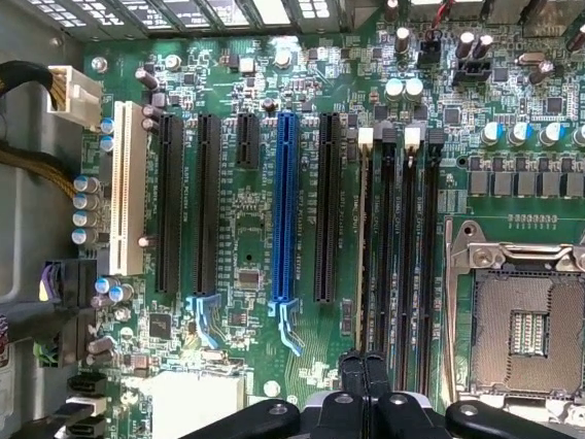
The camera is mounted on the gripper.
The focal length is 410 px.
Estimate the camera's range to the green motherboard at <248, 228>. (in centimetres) 20.6cm
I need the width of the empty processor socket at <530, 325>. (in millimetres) 49mm
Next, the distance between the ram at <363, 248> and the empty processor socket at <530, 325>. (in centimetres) 8.5cm
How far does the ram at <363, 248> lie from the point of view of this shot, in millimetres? 194mm
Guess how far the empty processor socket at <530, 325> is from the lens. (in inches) 7.4in
